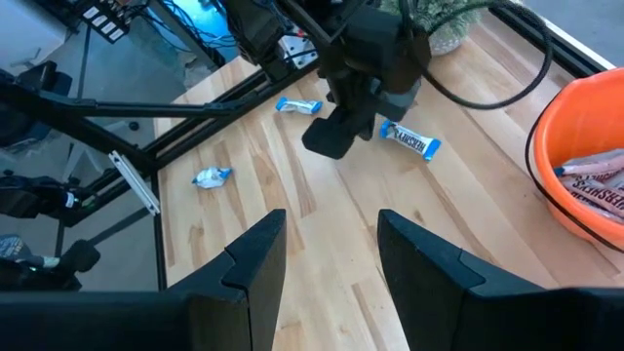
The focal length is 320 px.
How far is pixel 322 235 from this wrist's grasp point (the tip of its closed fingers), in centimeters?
39.1

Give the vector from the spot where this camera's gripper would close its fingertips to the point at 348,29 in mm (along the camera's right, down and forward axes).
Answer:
(26, -159, 197)

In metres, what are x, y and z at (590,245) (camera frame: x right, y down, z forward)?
(0.315, 0.080, 0.353)

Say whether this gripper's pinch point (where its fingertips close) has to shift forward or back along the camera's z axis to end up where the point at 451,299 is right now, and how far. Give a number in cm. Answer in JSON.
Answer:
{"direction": "back", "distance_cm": 4.4}

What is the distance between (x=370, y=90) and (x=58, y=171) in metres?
3.105

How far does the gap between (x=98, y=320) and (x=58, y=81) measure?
268.5 centimetres

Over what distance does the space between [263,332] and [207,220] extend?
56.6 centimetres

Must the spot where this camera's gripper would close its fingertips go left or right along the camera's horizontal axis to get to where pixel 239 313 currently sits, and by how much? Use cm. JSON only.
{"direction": "left", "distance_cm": 2.2}

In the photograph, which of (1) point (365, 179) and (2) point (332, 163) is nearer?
(1) point (365, 179)

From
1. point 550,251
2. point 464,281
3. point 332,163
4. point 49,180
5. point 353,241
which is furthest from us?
point 49,180

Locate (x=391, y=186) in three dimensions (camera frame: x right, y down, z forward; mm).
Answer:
(122, 18, 479)

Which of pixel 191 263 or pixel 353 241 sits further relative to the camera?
pixel 191 263

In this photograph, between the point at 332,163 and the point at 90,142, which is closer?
the point at 332,163

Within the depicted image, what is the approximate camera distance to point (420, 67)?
0.321m

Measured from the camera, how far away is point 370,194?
0.487 metres

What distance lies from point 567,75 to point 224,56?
175.2 cm

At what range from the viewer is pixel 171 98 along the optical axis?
2.300m

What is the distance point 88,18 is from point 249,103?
52.46 inches

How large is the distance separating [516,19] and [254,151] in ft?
1.619

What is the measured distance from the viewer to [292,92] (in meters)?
0.648

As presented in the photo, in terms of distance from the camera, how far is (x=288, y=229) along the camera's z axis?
0.522 metres

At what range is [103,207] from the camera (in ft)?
2.502

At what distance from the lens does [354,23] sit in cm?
30.1

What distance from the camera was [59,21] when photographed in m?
3.634

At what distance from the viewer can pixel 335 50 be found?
1.117 ft

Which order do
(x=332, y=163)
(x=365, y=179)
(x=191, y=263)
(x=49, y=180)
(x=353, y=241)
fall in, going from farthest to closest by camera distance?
(x=49, y=180) → (x=191, y=263) → (x=332, y=163) → (x=365, y=179) → (x=353, y=241)

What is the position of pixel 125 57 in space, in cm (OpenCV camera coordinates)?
(-173.1, -109.8, 293.9)
